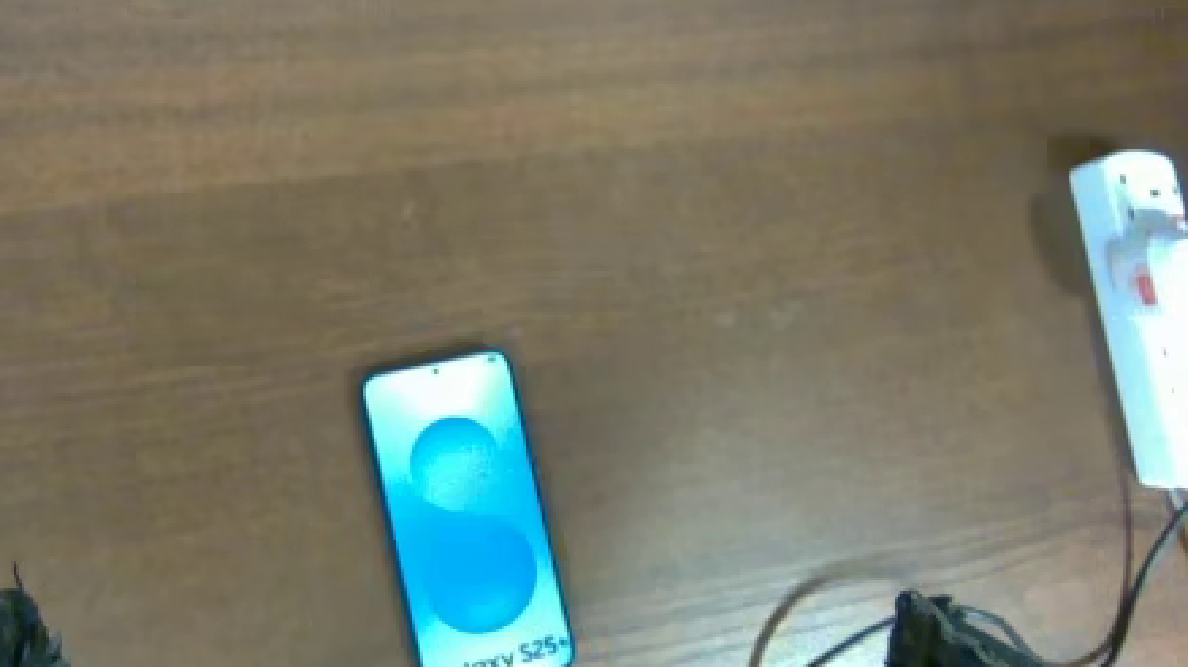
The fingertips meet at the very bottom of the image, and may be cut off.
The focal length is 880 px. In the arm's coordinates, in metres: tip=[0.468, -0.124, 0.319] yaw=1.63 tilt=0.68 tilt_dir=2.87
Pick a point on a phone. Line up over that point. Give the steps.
Phone: pixel (486, 605)
Spot straight below the gripper: (299, 530)
Gap right in the picture ≈ 0.087 m
Gap up in the picture ≈ -0.035 m
Picture right, in the arm's axes = (cos(yaw), sin(yaw)) = (cos(1.63), sin(1.63)) = (-0.059, 0.998)
Picture up, in the arm's axes = (-sin(yaw), cos(yaw)) = (-0.998, -0.059)
Move = gap right × picture right + gap up × picture up = 0.087 × (-0.059, 0.998) + (-0.035) × (-0.998, -0.059) = (0.030, 0.089) m
Goal = tip + move = (0.468, -0.124) + (0.030, 0.089) = (0.498, -0.035) m
Length of the move = √(0.030² + 0.089²) = 0.094 m
Lined up to begin with (within 0.02 m)? 0.094 ≥ 0.02, so no
